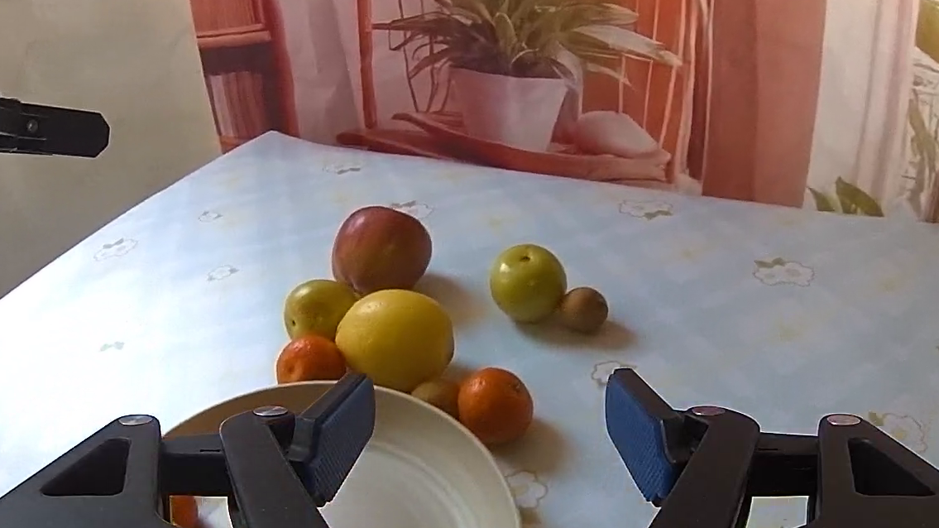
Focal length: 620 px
1. When a scanner sweeps this picture from top to bottom, does it reach the green fruit seen at [529, 280] later than the tangerine seen at [493, 396]?
no
2. Reading the image from right to left, which do you come to first, the green fruit seen at [529, 280] or the red apple?
the green fruit
3. If the image were mirrored left-to-right, which side would the green fruit seen at [529, 280] be on relative to the red apple, left or right?
left
